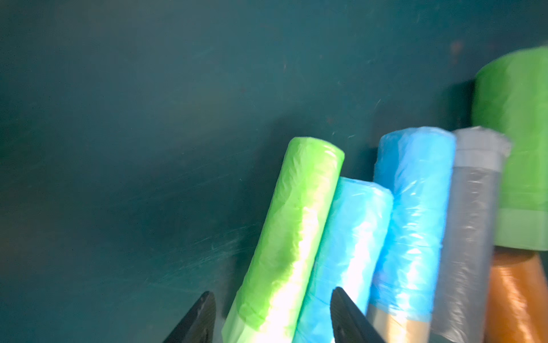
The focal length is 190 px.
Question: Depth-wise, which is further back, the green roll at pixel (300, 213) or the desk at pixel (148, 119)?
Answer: the desk

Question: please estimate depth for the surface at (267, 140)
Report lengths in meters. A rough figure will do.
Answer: 0.16 m

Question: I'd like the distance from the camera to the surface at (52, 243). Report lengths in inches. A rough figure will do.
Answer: 6 in

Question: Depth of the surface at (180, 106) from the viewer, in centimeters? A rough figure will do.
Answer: 16 cm

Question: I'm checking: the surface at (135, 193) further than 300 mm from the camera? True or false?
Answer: false

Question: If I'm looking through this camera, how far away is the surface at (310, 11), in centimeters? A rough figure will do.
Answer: 17 cm

